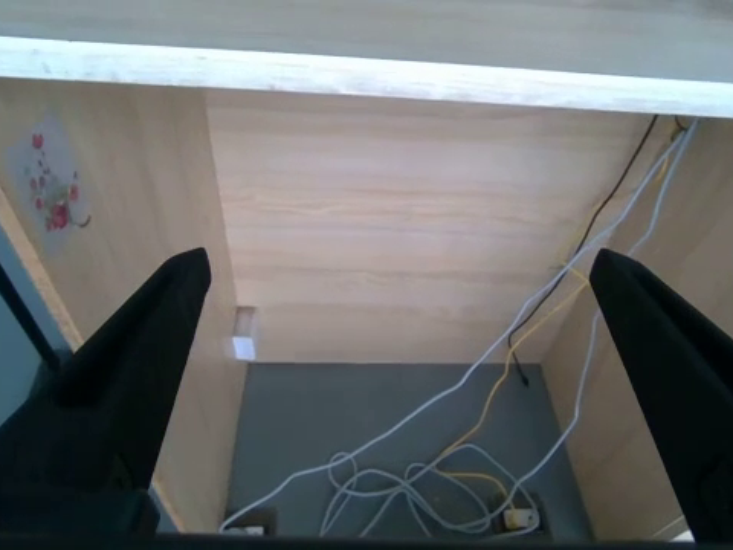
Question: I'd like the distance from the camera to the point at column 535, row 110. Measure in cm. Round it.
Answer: The depth is 82 cm.

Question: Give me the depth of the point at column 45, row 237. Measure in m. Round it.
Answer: That's 0.34 m.

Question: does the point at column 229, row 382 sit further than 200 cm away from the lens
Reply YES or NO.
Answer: NO

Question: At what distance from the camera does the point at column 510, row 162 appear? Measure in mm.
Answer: 882 mm, roughly.

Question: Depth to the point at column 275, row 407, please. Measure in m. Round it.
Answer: Approximately 1.18 m.

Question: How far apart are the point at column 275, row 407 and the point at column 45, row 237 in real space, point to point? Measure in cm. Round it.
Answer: Close to 91 cm.

